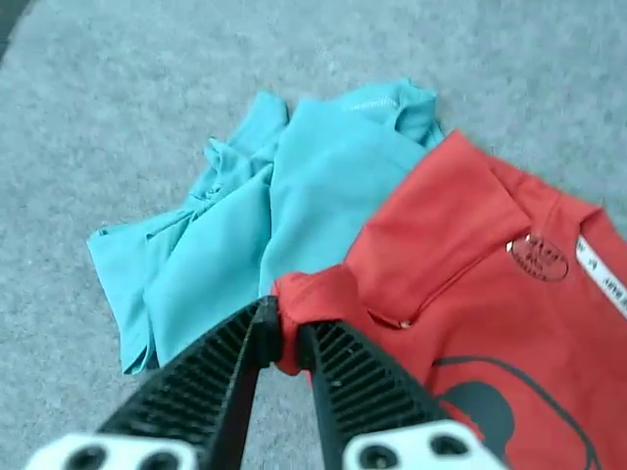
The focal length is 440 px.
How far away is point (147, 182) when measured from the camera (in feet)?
1.089

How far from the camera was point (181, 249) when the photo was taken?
0.271 metres

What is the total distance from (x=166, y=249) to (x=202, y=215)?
0.100ft

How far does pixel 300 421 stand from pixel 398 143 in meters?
0.177

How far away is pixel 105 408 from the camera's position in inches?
11.47

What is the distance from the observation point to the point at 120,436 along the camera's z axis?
0.077m

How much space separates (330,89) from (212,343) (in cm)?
25.3

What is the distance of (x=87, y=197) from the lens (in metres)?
0.340

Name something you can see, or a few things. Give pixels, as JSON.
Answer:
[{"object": "red printed fabric shirt", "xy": [470, 295]}]

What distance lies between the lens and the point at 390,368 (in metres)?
0.096

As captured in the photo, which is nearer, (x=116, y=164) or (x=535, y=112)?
(x=535, y=112)

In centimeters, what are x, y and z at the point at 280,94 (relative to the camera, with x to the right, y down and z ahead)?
(-1.6, -10.0, 32.9)

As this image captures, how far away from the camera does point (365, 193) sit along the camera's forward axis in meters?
0.276

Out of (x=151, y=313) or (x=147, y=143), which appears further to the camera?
(x=147, y=143)

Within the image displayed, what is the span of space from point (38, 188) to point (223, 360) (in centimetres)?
32.3

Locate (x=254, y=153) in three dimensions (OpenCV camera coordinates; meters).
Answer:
(-0.032, -0.050, 0.290)

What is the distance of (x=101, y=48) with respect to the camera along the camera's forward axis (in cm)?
38.0

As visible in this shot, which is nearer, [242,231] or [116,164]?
[242,231]
